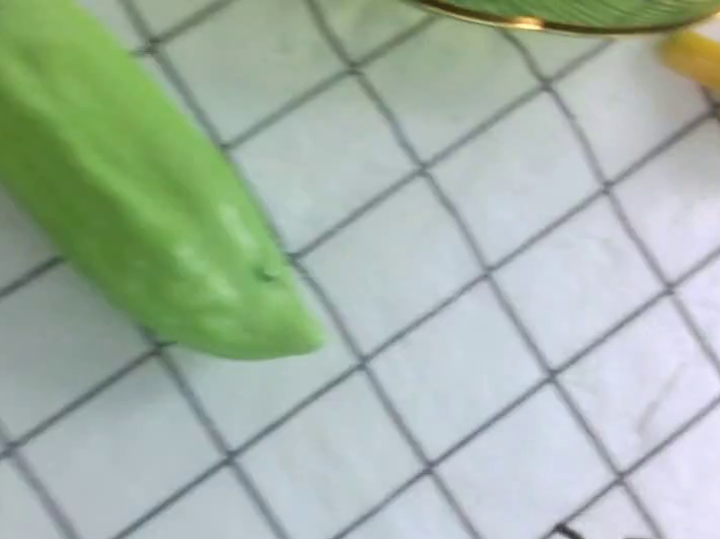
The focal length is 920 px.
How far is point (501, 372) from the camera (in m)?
0.297
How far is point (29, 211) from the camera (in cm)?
26.2
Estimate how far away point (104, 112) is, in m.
0.249
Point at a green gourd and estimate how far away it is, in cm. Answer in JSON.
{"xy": [124, 215], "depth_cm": 24.1}
